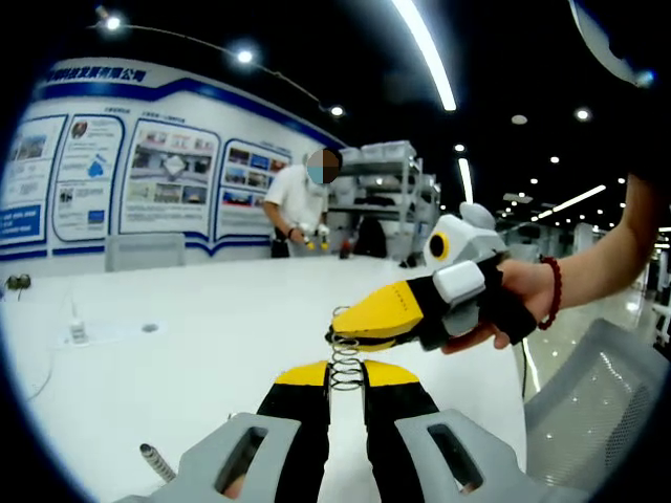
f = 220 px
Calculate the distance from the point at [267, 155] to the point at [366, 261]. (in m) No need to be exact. about 1.82 m
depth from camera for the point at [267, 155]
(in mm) about 2389 mm
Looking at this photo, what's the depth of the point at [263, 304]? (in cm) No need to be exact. about 56 cm
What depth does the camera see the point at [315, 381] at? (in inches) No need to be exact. about 3 in
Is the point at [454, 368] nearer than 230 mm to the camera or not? no
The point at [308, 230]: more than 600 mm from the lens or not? yes
